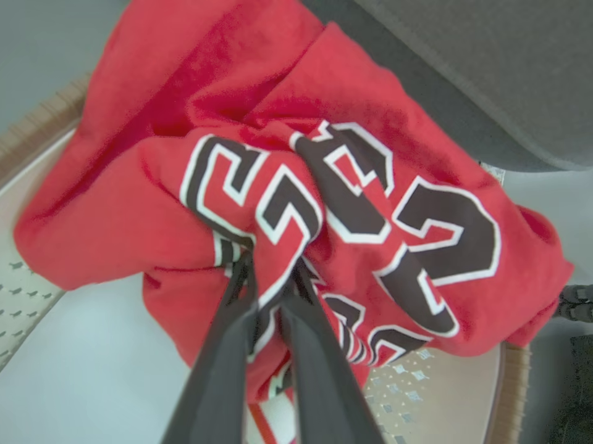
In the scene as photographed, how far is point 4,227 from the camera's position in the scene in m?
0.106

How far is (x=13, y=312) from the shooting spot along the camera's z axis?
0.449ft

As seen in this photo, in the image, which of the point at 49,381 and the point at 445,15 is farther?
the point at 445,15

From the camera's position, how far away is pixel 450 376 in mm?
162

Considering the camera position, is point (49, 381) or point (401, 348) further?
point (49, 381)

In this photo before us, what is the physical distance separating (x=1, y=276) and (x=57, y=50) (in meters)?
0.242

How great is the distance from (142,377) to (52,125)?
0.149m

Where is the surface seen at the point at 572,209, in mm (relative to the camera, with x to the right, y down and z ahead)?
(444, -20, 516)

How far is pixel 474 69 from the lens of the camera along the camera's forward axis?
23.3 centimetres

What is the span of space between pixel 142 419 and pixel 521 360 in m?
0.206

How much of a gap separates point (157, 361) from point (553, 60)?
1.058 ft

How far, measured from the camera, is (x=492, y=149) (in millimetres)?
293

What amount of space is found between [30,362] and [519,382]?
0.258 m

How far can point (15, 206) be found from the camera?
4.16 inches

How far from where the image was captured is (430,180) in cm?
13.0

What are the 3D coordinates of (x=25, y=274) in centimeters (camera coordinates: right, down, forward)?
(-13.5, 2.6, 13.2)

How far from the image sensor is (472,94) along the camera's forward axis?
0.819 ft

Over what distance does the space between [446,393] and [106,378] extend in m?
0.192

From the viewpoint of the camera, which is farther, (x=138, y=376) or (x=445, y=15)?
(x=445, y=15)

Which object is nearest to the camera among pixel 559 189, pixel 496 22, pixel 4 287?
pixel 4 287

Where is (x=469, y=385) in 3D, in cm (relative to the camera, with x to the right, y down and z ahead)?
(8.7, 8.2, 15.4)

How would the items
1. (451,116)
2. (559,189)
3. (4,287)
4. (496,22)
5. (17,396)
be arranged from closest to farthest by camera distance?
(4,287)
(17,396)
(496,22)
(451,116)
(559,189)

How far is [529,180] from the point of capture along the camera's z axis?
1.617 ft
